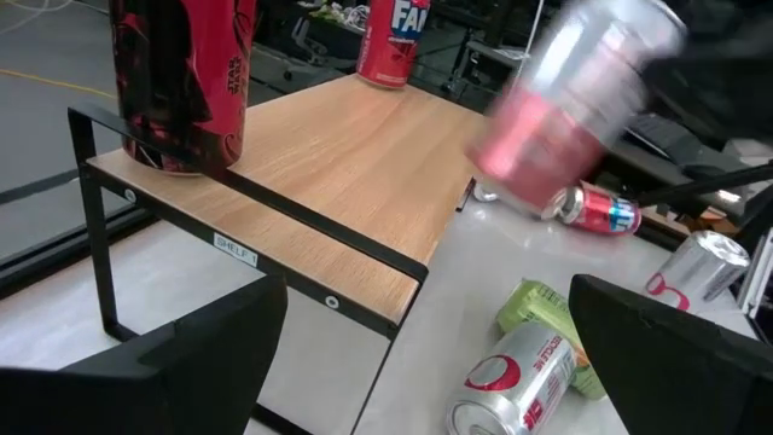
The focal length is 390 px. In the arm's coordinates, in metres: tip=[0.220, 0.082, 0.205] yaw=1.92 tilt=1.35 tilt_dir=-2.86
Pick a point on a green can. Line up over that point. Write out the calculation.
Green can: pixel (535, 302)
Going straight down, the gripper lands: below the picture
Offset right in the picture ≈ 0.181 m
Offset up in the picture ≈ 0.191 m
Picture right, in the arm's axes = (cos(yaw), sin(yaw)) = (cos(1.92), sin(1.92)) = (-0.342, 0.940)
Picture up, in the arm's axes = (-sin(yaw), cos(yaw)) = (-0.940, -0.342)
Move = offset right × picture right + offset up × picture up = 0.181 × (-0.342, 0.940) + 0.191 × (-0.940, -0.342) = (-0.241, 0.105) m
New position = tip + move = (0.220, 0.082) + (-0.241, 0.105) = (-0.021, 0.187) m
Length of the move = √((-0.241)² + 0.105²) = 0.263 m
Lined up to begin with (within 0.02 m)? 0.263 ≥ 0.02, so no
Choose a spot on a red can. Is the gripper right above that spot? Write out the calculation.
Red can: pixel (390, 65)
Going straight down, the gripper lands: below the picture
Offset right in the picture ≈ -0.002 m
Offset up in the picture ≈ 0.412 m
Picture right, in the arm's axes = (cos(yaw), sin(yaw)) = (cos(1.92), sin(1.92)) = (-0.342, 0.940)
Picture up, in the arm's axes = (-sin(yaw), cos(yaw)) = (-0.940, -0.342)
Move = offset right × picture right + offset up × picture up = -0.002 × (-0.342, 0.940) + 0.412 × (-0.940, -0.342) = (-0.387, -0.143) m
New position = tip + move = (0.220, 0.082) + (-0.387, -0.143) = (-0.167, -0.061) m
Length of the move = √((-0.387)² + (-0.143)²) = 0.413 m
Lined up (within 0.02 m)? 0.413 ≥ 0.02, so no
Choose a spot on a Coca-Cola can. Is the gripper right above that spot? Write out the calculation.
Coca-Cola can: pixel (568, 106)
Going straight down, the gripper lands: below the picture
Offset right in the picture ≈ 0.071 m
Offset up in the picture ≈ 0.115 m
Picture right, in the arm's axes = (cos(yaw), sin(yaw)) = (cos(1.92), sin(1.92)) = (-0.342, 0.940)
Picture up, in the arm's axes = (-sin(yaw), cos(yaw)) = (-0.940, -0.342)
Move = offset right × picture right + offset up × picture up = 0.071 × (-0.342, 0.940) + 0.115 × (-0.940, -0.342) = (-0.132, 0.027) m
New position = tip + move = (0.220, 0.082) + (-0.132, 0.027) = (0.088, 0.109) m
Length of the move = √((-0.132)² + 0.027²) = 0.135 m
Lined up (within 0.02 m)? 0.135 ≥ 0.02, so no
